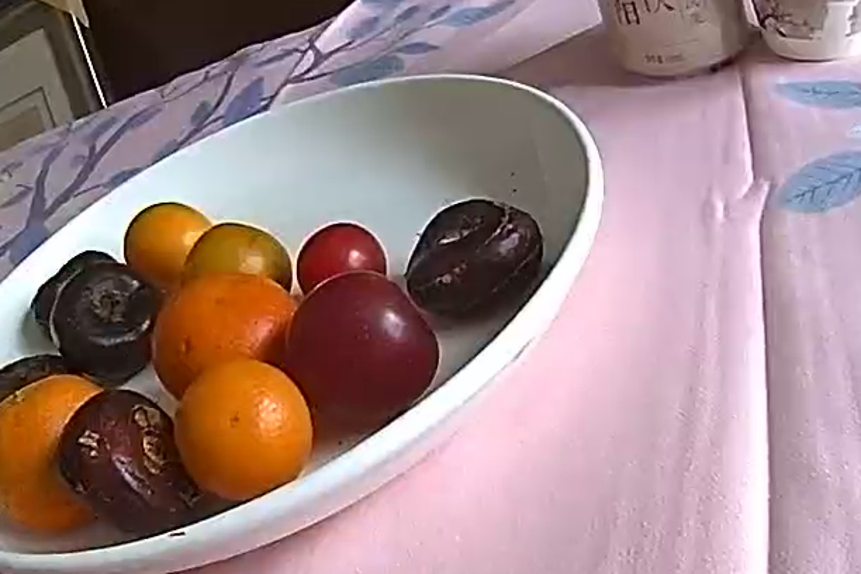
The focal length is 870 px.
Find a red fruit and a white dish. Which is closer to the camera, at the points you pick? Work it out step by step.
Red fruit: at (359, 345), depth ≈ 21.5 cm
White dish: at (374, 155), depth ≈ 35.2 cm
Comparison: 21.5 < 35.2
Answer: red fruit
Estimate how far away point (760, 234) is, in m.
0.241
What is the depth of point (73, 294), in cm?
29.6
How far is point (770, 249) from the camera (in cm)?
23.3
